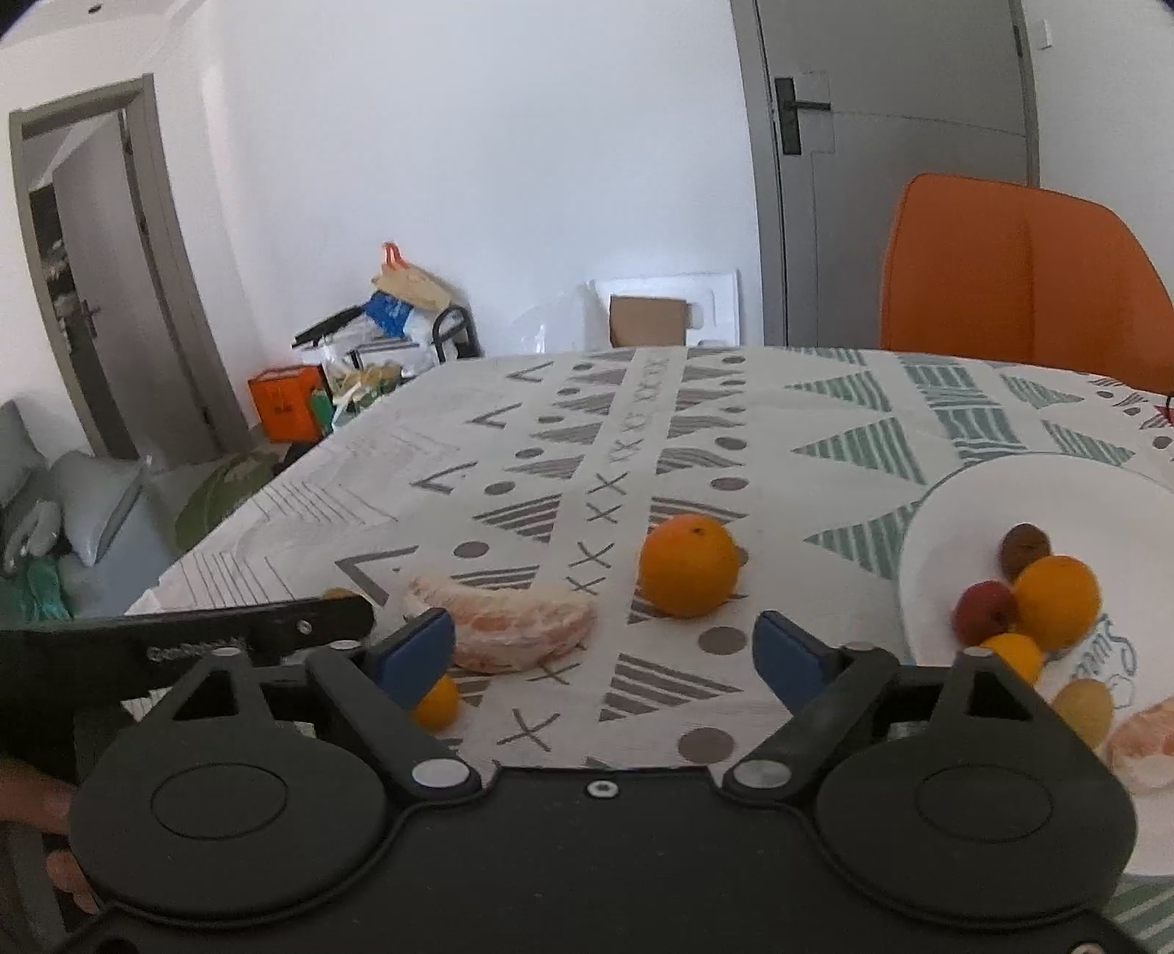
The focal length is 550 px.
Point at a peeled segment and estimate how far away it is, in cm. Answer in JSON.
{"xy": [514, 624], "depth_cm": 20.6}
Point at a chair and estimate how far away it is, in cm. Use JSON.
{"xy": [1028, 279], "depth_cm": 52.3}
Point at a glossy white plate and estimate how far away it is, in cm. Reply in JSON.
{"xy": [947, 529], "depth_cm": 19.1}
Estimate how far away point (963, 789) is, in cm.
4.6
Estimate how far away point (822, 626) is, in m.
0.200
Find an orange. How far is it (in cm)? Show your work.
Location: (688, 566)
Edges: (678, 618), (701, 514)
Apparent size = sqrt((701 - 678)**2 + (618 - 514)**2) = 107 px
Physical size ~ 4.3 cm
Depth = focal length * physical size / apparent size = 550 * 4.3 / 107 = 22.1 cm
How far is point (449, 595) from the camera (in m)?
0.228
